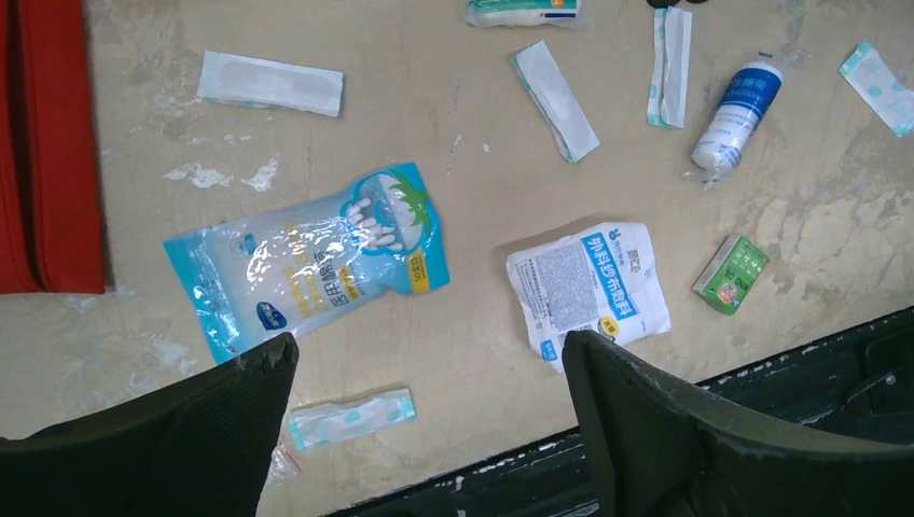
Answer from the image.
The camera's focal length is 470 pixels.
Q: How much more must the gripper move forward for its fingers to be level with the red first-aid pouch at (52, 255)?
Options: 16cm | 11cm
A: 11cm
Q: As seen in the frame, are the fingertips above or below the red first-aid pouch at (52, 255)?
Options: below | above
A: below
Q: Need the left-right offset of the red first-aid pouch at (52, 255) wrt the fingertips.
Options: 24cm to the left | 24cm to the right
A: 24cm to the left
